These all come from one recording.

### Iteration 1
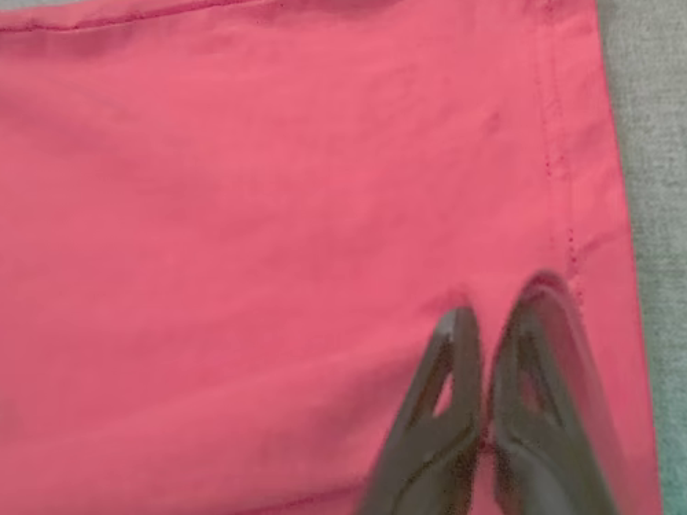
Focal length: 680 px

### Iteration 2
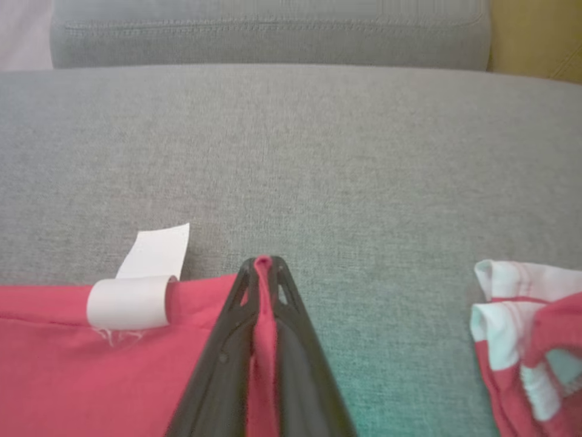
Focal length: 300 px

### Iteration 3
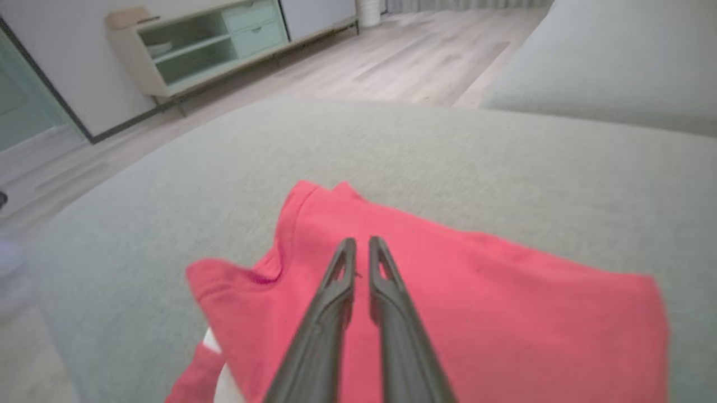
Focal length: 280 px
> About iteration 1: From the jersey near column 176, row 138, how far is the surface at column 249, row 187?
approximately 3.0 centimetres
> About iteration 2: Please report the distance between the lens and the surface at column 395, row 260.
approximately 14.4 centimetres

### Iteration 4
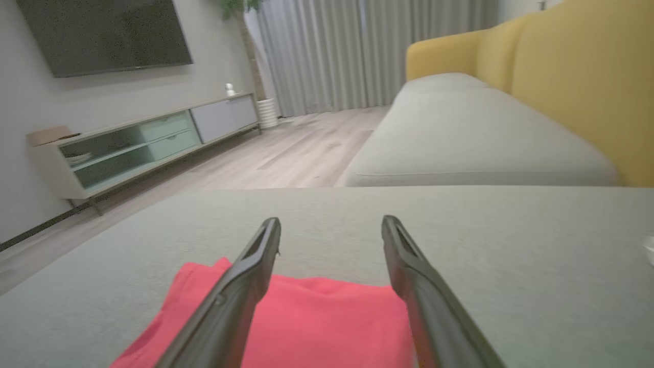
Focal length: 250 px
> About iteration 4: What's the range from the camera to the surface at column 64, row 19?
approximately 150.7 centimetres
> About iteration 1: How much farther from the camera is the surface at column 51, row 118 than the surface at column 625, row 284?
approximately 8.2 centimetres

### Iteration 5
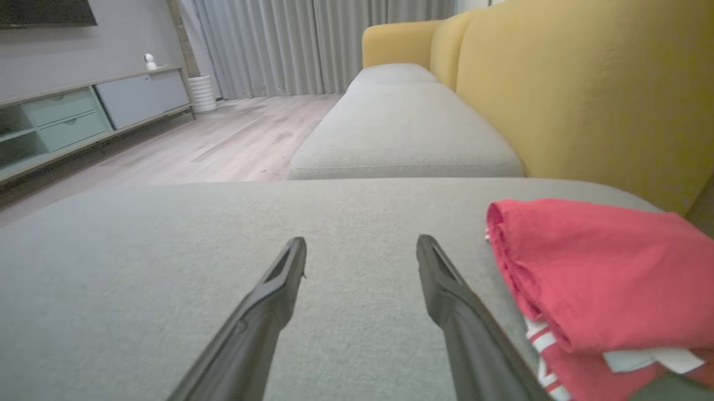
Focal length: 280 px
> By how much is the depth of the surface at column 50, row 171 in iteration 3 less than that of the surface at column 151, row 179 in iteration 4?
71.3 centimetres
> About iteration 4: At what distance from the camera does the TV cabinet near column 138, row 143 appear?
approximately 185.6 centimetres
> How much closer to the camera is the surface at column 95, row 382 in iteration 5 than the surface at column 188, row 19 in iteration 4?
224.6 centimetres
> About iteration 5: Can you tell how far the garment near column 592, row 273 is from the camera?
approximately 19.4 centimetres
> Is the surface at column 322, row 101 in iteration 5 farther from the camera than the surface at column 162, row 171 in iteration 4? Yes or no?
yes
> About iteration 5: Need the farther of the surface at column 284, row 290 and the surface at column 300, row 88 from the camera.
the surface at column 300, row 88
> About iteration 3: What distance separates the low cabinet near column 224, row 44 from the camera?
approximately 179.2 centimetres
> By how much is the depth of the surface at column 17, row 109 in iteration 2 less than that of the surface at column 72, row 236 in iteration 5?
17.4 centimetres
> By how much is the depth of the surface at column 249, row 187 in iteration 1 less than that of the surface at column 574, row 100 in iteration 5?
29.4 centimetres
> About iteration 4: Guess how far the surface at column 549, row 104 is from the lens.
approximately 80.8 centimetres
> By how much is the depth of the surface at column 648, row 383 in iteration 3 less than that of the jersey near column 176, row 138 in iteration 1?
10.2 centimetres
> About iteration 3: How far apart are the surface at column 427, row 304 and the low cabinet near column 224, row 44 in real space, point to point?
approximately 226.9 centimetres
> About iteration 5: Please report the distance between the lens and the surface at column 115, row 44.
approximately 217.9 centimetres
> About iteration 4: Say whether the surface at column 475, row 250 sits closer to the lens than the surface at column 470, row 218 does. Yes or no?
yes
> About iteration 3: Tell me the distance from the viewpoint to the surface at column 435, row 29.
approximately 240.0 centimetres
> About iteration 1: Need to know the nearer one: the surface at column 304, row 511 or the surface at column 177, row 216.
the surface at column 304, row 511
